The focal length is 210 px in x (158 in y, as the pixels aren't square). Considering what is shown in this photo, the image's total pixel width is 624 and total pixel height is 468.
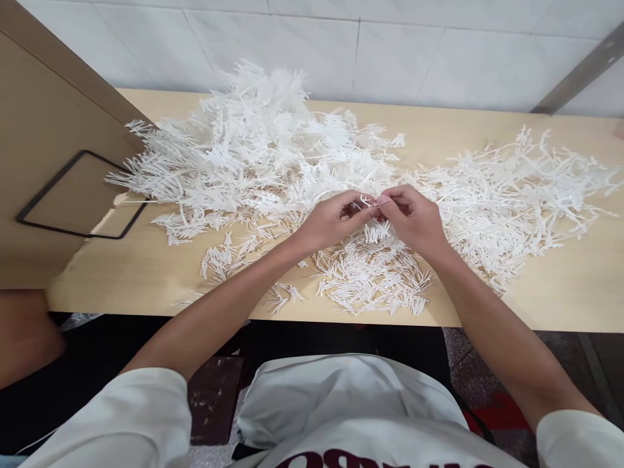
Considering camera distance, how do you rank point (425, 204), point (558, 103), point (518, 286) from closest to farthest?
point (425, 204) < point (518, 286) < point (558, 103)

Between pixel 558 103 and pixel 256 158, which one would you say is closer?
pixel 256 158

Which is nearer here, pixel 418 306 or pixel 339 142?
pixel 418 306

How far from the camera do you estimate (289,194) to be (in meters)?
0.352

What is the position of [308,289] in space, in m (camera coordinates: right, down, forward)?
(-0.003, 0.108, 0.317)

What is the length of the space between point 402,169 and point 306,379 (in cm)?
50.2

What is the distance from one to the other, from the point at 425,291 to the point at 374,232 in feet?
0.465

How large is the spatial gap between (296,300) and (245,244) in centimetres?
13.9

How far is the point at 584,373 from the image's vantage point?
32.10 inches

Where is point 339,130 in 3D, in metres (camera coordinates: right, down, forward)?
(0.044, -0.211, 0.328)

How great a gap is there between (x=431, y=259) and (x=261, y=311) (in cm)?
24.9

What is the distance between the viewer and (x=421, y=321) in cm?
27.9

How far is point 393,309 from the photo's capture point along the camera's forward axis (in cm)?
28.8

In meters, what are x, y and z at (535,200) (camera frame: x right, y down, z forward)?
(0.368, -0.073, 0.298)

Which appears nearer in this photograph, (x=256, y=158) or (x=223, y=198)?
(x=256, y=158)

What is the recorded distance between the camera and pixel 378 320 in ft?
0.934

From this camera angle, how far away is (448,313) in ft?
0.910

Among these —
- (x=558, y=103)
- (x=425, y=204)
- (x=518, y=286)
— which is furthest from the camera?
(x=558, y=103)

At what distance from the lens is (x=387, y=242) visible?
294 mm

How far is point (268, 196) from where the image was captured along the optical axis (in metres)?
0.358

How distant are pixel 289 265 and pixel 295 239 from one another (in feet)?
0.153

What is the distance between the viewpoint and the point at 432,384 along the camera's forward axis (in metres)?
0.348

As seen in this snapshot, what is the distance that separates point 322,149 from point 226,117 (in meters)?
0.135
